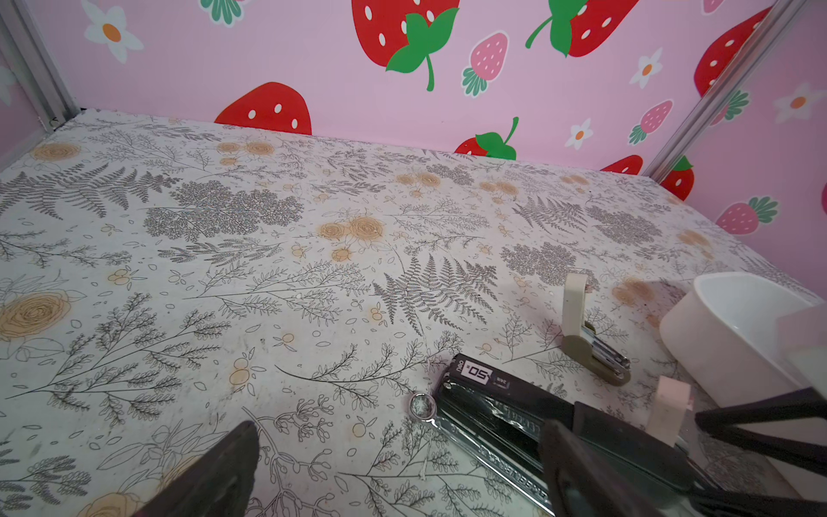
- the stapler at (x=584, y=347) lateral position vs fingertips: right: 17.5 cm
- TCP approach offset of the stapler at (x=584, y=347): 14.9 cm
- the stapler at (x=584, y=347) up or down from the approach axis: down
